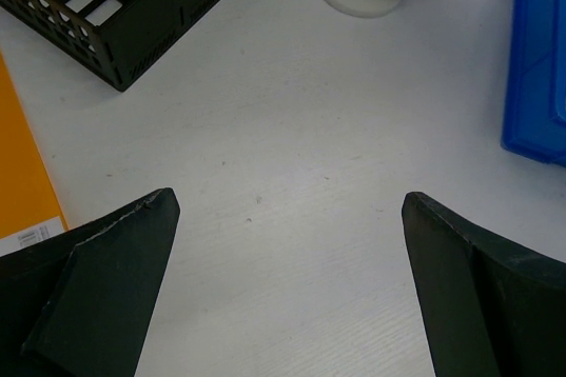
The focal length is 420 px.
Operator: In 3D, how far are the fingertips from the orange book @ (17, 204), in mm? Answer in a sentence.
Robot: The gap is 271 mm.
